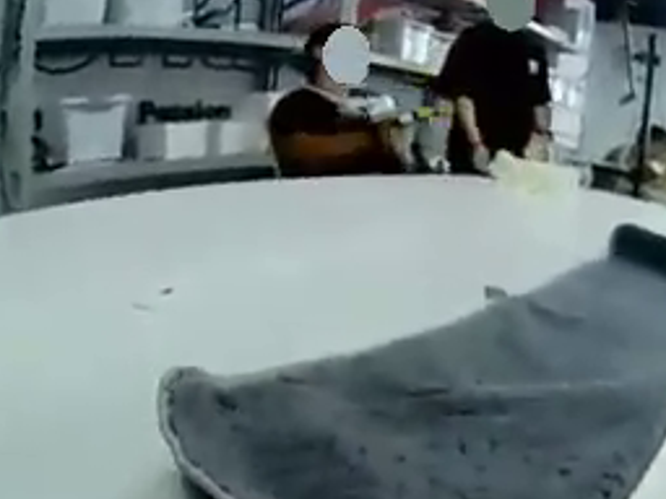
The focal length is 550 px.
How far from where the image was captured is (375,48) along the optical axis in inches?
121.05

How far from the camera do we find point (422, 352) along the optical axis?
328 mm

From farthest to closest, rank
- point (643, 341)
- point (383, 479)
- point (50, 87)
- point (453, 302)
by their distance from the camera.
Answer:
point (50, 87) → point (453, 302) → point (643, 341) → point (383, 479)

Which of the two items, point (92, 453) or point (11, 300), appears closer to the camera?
point (92, 453)

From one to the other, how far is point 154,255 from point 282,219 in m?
0.24

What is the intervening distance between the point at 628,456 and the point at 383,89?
364.7 centimetres

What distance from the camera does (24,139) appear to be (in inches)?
68.86

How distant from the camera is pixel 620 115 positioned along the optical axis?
486.6 centimetres

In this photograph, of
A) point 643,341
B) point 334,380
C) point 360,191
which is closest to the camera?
point 334,380

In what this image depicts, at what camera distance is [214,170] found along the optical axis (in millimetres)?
2810

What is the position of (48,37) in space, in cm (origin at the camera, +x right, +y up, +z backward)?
(-101.6, 80.9, -169.2)

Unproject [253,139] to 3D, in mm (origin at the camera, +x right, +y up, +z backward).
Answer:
(-368, 519, -2515)

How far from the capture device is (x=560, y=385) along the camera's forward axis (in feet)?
0.95

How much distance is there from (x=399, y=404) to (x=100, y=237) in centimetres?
53.5

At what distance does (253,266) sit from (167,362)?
0.22 meters

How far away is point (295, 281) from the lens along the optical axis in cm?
49.1

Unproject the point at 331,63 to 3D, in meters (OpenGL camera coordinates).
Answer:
(-0.017, 0.662, -1.879)

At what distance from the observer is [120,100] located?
6.977 feet

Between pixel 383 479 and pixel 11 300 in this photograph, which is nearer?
pixel 383 479

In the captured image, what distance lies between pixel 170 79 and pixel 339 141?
1370mm

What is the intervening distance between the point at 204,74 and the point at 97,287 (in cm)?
260.8

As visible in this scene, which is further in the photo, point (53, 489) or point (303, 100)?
point (303, 100)

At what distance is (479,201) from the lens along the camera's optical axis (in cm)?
110.8
